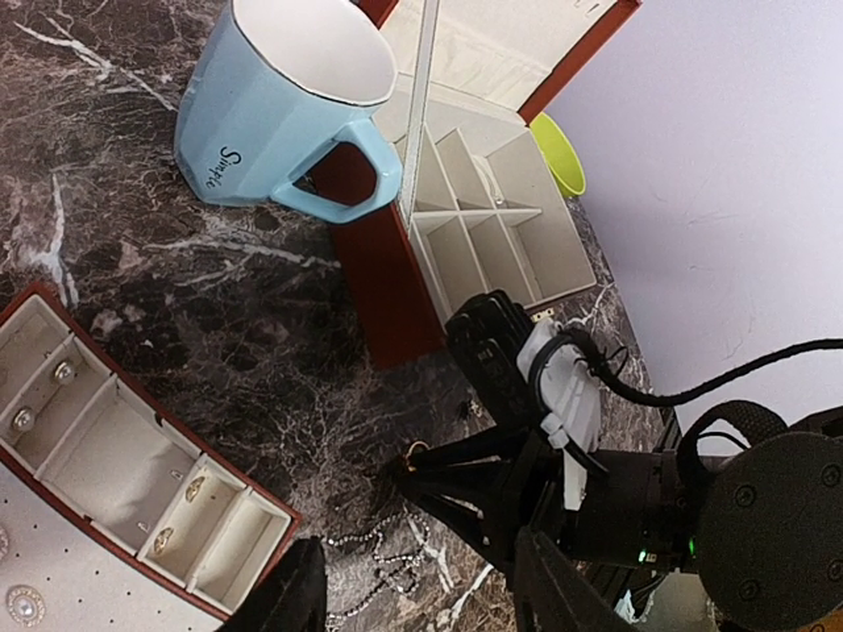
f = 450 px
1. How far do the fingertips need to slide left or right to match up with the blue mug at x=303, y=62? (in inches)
Left 2.1 inches.
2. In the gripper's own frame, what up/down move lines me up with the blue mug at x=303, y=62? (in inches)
Up 4.8 inches.
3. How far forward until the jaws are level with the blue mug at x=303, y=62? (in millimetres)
159 millimetres.
